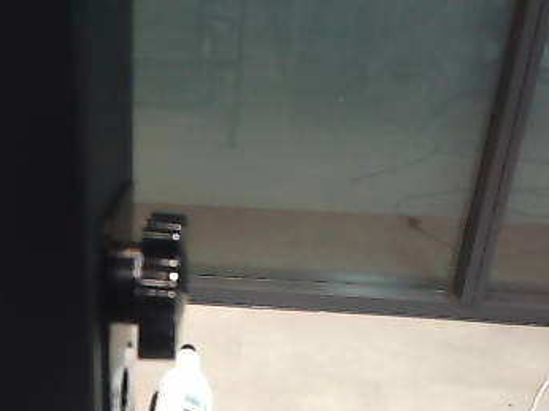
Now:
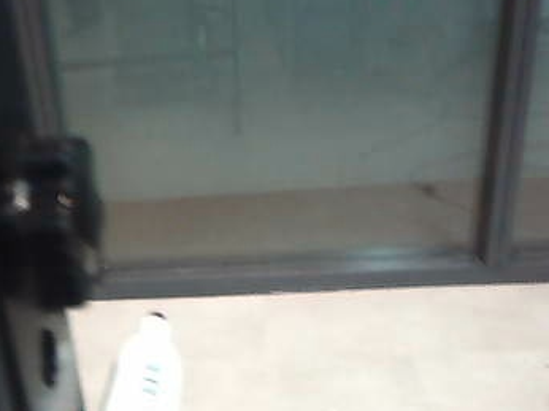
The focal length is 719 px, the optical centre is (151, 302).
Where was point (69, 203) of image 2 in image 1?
[176, 277]
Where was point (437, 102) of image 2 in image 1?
[430, 137]
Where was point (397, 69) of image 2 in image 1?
[396, 100]
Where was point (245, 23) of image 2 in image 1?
[253, 38]
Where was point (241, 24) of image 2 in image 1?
[250, 40]
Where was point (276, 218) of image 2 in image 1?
[263, 232]
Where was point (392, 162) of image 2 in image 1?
[381, 191]
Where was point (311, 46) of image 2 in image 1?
[315, 69]
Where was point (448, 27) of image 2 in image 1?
[449, 66]
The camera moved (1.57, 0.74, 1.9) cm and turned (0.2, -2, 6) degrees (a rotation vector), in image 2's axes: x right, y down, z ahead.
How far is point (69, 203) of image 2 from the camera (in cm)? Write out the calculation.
Same point in image 1: (176, 277)
Lens distortion: small
Corrected for the turn = (176, 277) rotated by (-0.2, 2, -6) degrees = (198, 276)
Shift in x = 198 - 69 = 129 px
Pixels from centre = 198 - 151 = 47 px
Depth = (focal length × move right - pixels from centre × move ahead) / shift = (719 × 1.57 - 47 × 1.9) / 129 = (1128.83 - 89.3) / 129 = 1039.53 / 129 = 8.1 cm
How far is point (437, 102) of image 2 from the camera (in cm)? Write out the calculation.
Same point in image 1: (430, 137)
Lens distortion: small
Corrected for the turn = (430, 137) rotated by (-0.2, 2, -6) degrees = (440, 107)
Shift in y = 107 - 102 = 5 px, too small to triangulate
Depth by eye ≈ 170.4 cm
